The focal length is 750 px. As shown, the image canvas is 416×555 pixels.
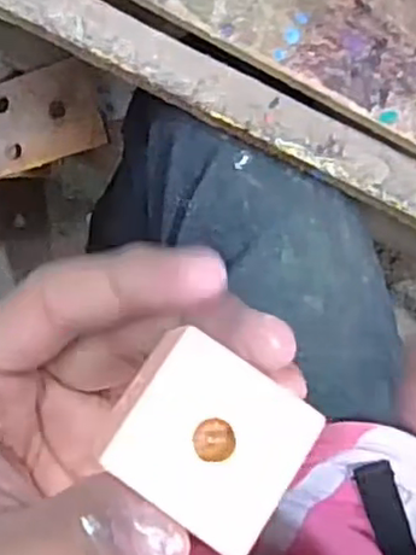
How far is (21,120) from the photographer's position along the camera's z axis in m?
0.72

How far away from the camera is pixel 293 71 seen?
430mm

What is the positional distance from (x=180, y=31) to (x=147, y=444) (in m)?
0.34

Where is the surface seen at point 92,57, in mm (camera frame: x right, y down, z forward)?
(-71, -135, 444)

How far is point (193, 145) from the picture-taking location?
0.47 metres

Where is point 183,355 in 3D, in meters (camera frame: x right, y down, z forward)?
(-0.005, 0.014, 0.139)

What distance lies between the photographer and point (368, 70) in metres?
0.43

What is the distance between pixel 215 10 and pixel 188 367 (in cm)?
33.2

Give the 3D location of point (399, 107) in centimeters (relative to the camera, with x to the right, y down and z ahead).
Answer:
(10.6, -9.7, 43.4)

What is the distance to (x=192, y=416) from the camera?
0.455ft

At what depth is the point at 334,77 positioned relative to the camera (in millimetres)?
431

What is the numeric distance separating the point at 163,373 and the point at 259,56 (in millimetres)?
327

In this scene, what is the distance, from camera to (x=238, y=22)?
1.396 ft

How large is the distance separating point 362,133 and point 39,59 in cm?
38.6

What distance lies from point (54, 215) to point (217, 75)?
0.64 m

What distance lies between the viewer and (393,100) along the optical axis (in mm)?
434

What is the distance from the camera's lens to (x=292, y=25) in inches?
16.85
